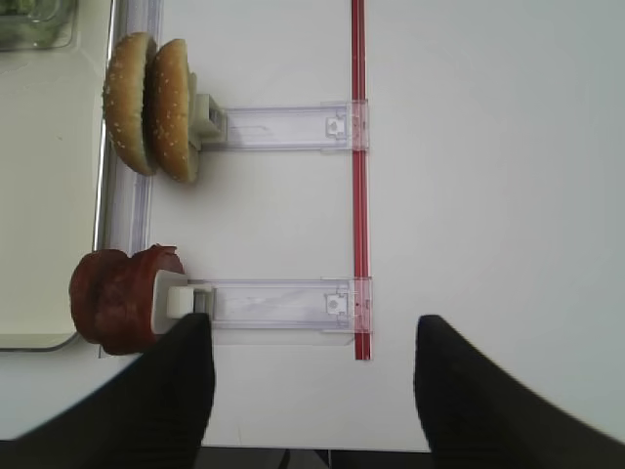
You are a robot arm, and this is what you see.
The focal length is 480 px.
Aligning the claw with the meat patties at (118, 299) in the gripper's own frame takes 11.6 cm to the left and 7.5 cm down.
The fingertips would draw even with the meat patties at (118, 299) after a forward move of 15.1 cm.
